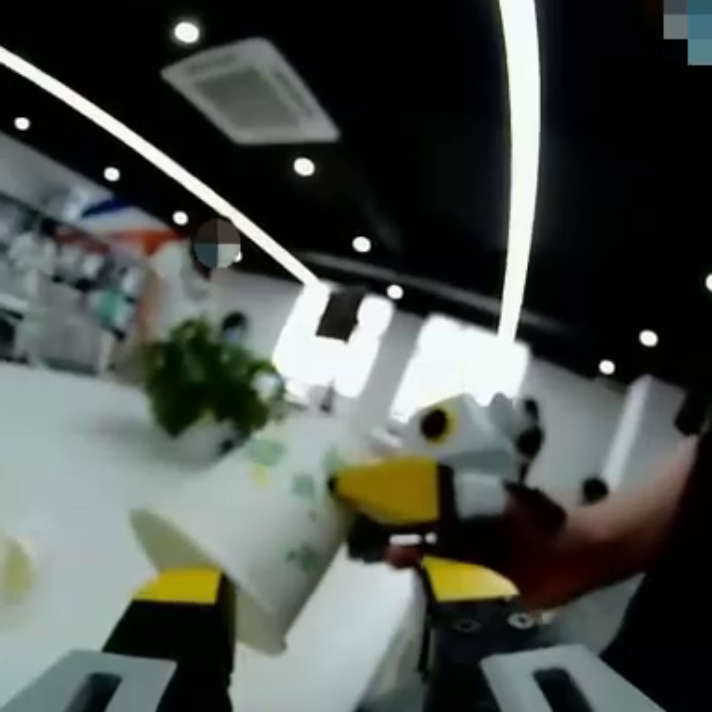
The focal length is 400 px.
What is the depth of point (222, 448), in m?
0.913
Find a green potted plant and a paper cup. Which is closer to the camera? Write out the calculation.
Green potted plant: pixel (209, 390), depth ≈ 79.6 cm
Paper cup: pixel (260, 517), depth ≈ 11.4 cm
Depths: 11.4 < 79.6
Answer: paper cup
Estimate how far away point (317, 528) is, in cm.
12.7
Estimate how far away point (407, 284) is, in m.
5.107
